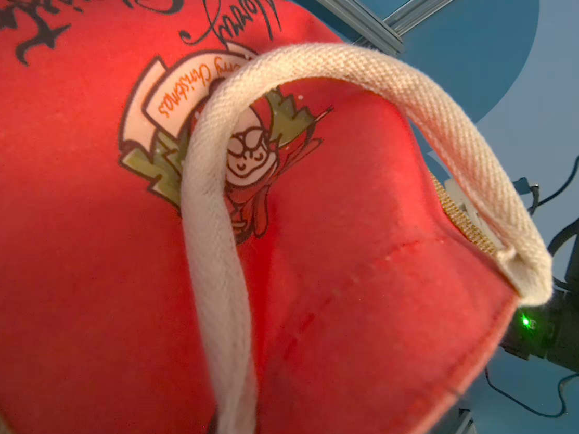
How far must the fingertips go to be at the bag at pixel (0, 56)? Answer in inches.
4.5
